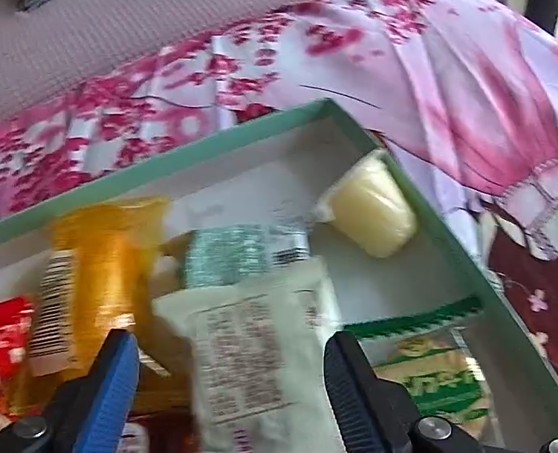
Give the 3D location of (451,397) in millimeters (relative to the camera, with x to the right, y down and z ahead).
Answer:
(64, 62, 151)

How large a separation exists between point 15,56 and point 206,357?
36.5cm

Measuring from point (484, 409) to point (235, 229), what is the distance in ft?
0.412

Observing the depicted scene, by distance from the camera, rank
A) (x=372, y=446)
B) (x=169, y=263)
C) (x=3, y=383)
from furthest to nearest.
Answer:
(x=169, y=263)
(x=3, y=383)
(x=372, y=446)

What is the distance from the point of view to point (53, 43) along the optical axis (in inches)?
14.11

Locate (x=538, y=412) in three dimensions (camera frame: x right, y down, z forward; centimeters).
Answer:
(10.5, 7.3, 15.1)

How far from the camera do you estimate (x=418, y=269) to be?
0.661 feet

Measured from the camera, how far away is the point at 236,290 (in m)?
0.172

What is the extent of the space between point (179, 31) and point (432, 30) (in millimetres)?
210

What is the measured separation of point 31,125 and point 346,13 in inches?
10.42

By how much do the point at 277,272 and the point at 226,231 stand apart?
32 mm

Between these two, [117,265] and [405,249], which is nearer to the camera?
[117,265]

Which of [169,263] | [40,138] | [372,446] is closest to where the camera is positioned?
[372,446]

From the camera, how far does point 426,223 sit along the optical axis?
0.202 metres

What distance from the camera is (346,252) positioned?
216mm

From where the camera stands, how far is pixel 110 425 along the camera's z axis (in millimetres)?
85

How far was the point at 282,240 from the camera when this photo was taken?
19.0cm

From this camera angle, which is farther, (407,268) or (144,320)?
(407,268)

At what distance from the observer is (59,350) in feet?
0.483

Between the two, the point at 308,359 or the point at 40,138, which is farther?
the point at 40,138

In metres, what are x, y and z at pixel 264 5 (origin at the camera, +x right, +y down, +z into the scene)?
(-0.009, -0.198, 0.377)

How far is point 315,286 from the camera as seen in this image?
168 mm

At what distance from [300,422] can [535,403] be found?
0.322ft
